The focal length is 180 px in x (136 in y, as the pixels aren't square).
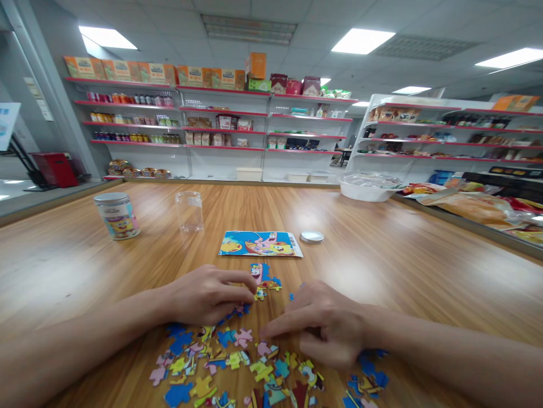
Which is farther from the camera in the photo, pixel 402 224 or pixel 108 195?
pixel 402 224

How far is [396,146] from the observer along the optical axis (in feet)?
10.666

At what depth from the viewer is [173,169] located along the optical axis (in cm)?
302.3

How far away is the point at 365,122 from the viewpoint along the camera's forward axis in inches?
109.02

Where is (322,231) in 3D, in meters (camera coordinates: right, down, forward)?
(0.130, 0.093, 0.468)

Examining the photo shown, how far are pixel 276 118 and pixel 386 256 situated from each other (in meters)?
2.819

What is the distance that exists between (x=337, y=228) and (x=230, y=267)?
31.5cm

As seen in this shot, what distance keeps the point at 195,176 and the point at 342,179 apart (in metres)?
2.713

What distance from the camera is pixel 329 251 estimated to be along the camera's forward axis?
1.276ft

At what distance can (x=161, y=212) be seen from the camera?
49.9 cm

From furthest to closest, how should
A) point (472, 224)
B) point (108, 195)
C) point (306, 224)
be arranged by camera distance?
point (472, 224), point (306, 224), point (108, 195)

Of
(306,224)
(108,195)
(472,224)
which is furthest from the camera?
(472,224)

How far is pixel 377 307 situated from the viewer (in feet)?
0.747

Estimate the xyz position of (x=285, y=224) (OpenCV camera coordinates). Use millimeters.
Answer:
(38, 73, 490)

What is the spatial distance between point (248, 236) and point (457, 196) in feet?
2.640

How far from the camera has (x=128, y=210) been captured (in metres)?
0.343

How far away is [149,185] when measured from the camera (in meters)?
0.747

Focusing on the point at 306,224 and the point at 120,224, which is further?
the point at 306,224

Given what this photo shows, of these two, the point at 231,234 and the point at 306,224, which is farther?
the point at 306,224

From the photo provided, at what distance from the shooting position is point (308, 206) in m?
0.645

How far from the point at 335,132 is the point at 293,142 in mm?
833

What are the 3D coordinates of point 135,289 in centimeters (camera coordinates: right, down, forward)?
(-20.3, 16.8, 25.2)

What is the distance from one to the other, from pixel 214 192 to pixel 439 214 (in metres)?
0.794
